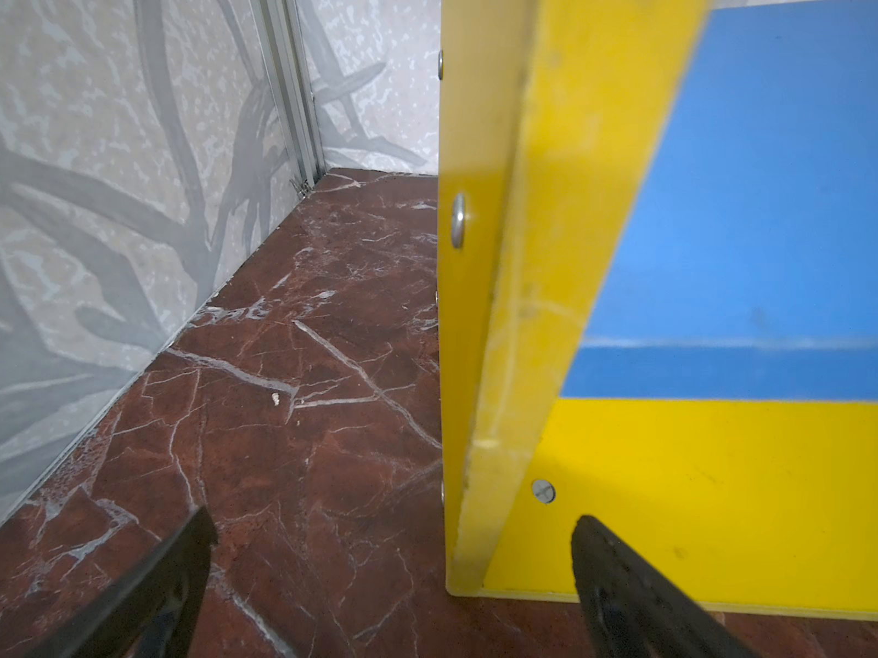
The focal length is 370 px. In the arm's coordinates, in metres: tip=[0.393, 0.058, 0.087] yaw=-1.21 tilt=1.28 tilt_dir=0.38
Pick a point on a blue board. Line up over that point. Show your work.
Blue board: at (760, 298)
Going straight down, the gripper lands at: (402, 615)
Gap right in the picture ~ 0.058 m
Gap up in the picture ~ 0.007 m
Picture right, in the arm's axes = (cos(yaw), sin(yaw)) = (cos(-1.21), sin(-1.21)) = (0.353, -0.936)
Picture up, in the arm's axes = (-sin(yaw), cos(yaw)) = (0.936, 0.353)
Move = gap right * picture right + gap up * picture up = 0.058 * (0.353, -0.936) + 0.007 * (0.936, 0.353) = (0.027, -0.052) m
New position = tip + move = (0.393, 0.058) + (0.027, -0.052) = (0.420, 0.006) m
Distance to move = sqrt(0.027**2 + (-0.052)**2) = 0.059 m
Lined up before moving (within 0.02 m)? 0.059 >= 0.02, so no
